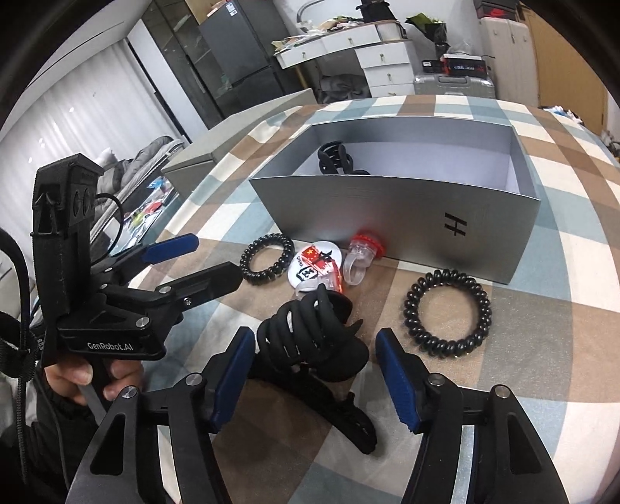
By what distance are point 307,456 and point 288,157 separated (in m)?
0.214

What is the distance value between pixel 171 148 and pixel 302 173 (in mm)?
1734

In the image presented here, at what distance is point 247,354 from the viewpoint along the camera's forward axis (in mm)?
99

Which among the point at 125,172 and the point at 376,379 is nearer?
the point at 376,379

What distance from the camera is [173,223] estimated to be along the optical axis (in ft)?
1.074

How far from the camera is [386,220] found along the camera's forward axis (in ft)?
0.425

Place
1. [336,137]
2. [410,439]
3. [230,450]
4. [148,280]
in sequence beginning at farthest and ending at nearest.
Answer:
1. [148,280]
2. [336,137]
3. [230,450]
4. [410,439]

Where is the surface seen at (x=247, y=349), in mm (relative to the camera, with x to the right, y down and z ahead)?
(-31, 36, 100)

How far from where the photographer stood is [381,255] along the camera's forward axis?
0.153 metres

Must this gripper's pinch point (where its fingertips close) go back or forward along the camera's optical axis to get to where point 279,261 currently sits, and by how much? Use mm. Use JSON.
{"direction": "forward", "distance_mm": 53}

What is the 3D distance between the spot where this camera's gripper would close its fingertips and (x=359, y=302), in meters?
0.033

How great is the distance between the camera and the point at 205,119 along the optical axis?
2157 millimetres

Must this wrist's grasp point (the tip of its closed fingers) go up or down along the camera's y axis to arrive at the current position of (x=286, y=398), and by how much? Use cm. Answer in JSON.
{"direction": "down", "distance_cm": 3.7}

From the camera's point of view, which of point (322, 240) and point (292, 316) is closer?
point (292, 316)

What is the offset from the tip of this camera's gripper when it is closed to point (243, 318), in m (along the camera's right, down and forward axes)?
(-0.055, 0.000, 0.040)

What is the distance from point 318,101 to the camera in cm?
163.7

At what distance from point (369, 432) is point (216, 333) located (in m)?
0.132

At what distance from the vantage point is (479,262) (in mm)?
112

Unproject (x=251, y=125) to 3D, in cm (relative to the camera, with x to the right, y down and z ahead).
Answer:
(-13.9, -30.8, 42.9)

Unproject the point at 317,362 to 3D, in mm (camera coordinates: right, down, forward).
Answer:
(0, 41, 101)

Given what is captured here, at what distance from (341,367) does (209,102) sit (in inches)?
112.06

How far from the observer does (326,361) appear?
10.5 cm

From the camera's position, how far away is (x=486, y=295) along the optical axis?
0.108 metres

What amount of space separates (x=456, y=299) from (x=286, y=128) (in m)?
0.463

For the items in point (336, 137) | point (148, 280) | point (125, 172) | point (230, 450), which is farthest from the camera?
point (125, 172)

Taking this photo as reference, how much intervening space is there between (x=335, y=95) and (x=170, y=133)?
2.326 meters

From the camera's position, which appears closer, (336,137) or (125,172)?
(336,137)
